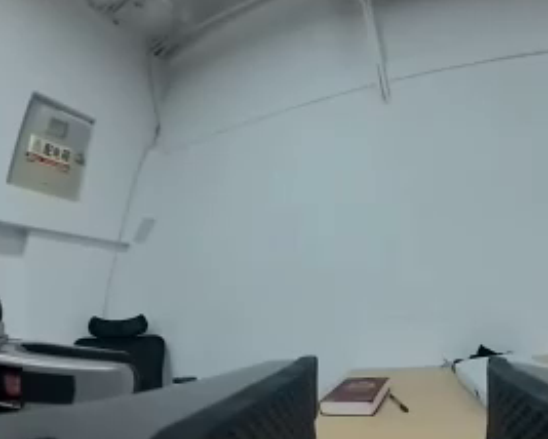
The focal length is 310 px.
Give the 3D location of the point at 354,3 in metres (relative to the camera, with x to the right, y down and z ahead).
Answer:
(0.389, -1.314, 1.611)

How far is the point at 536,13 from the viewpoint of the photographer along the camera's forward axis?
96.7 cm

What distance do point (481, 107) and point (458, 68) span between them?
9.69 inches

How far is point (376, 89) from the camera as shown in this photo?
140.7 centimetres

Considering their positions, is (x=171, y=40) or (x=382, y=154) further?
(x=171, y=40)

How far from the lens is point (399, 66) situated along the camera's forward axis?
1359mm

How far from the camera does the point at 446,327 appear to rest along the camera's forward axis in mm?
1049

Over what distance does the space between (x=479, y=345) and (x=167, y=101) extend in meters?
2.562

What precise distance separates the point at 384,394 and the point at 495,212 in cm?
80.3

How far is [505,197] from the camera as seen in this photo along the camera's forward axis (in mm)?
976

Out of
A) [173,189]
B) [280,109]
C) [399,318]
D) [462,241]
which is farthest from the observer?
[173,189]

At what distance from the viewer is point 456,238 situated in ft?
3.524

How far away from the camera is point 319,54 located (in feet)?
5.447

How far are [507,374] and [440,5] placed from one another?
6.153 ft

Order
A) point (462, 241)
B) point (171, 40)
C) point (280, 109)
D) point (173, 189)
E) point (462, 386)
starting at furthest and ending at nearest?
point (171, 40) → point (173, 189) → point (280, 109) → point (462, 241) → point (462, 386)

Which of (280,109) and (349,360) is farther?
(280,109)

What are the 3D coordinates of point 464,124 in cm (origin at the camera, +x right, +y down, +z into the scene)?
(79.4, -42.4, 112.1)

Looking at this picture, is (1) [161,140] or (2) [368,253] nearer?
(2) [368,253]

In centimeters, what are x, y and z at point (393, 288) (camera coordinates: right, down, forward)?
(47.3, 29.2, 120.2)

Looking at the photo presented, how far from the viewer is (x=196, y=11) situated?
2171 mm

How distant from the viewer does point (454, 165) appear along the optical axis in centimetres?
112.3

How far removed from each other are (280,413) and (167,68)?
282.5cm

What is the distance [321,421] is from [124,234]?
1783mm
